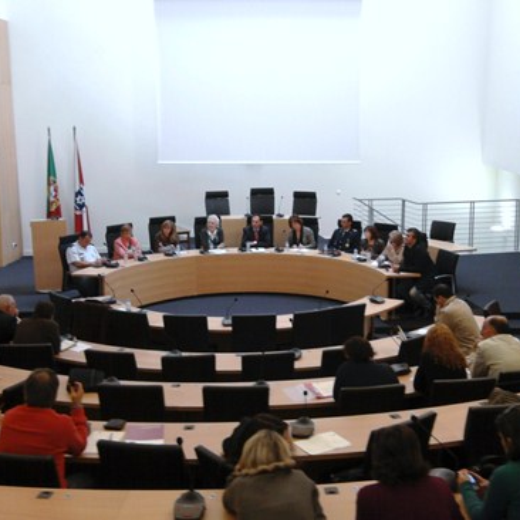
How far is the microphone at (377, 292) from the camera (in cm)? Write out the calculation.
Edge pixels: (379, 282), (379, 304)
True size parallel to the image plane ≈ 25.6 cm
Size in pixels = 304 - 282 = 22 px
Focal length ≈ 730 px
Depth = focal length × true size / size in pixels = 730 × 25.6 / 22 = 849.5 cm
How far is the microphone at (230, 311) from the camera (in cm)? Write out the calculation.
Edge pixels: (234, 296), (226, 326)
True size parallel to the image plane ≈ 33.8 cm
Size in pixels = √((234 - 226)² + (326 - 296)²) = 31 px
Depth = focal length × true size / size in pixels = 730 × 33.8 / 31 = 795.9 cm
